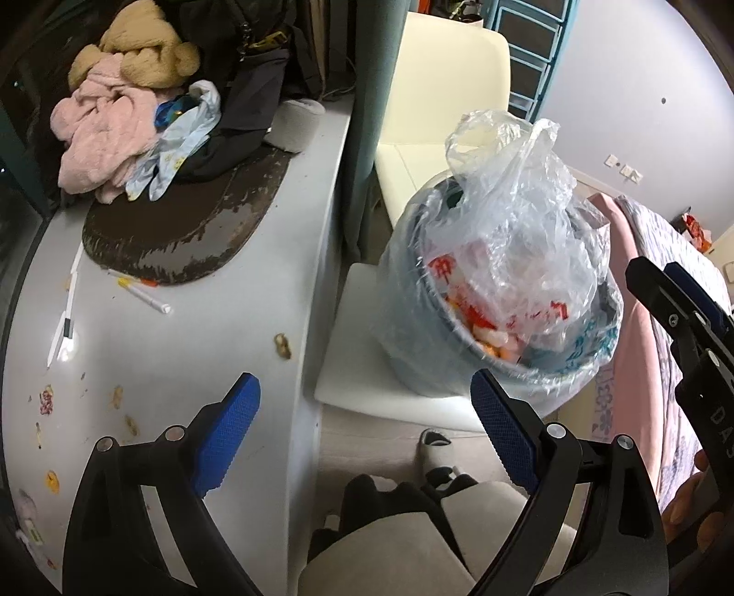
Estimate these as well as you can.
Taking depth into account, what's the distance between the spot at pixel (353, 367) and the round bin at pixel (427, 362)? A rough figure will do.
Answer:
About 27 centimetres, straight-line.
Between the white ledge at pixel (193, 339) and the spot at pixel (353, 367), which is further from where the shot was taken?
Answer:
The spot at pixel (353, 367) is further away.
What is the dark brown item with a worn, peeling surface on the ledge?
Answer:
It looks like a worn brown cushion or mat with a rounded edge.
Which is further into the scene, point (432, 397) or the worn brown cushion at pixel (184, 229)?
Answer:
Point (432, 397) is deeper.
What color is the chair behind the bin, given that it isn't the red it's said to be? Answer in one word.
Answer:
Cream
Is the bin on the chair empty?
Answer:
No, it is full of plastic bags and other rubbish.
